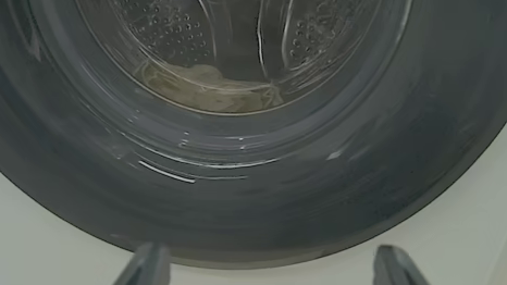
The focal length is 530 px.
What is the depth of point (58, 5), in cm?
43.7
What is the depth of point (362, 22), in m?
0.435
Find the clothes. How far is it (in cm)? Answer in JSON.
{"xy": [210, 88], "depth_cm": 49.7}
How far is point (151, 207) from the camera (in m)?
0.471
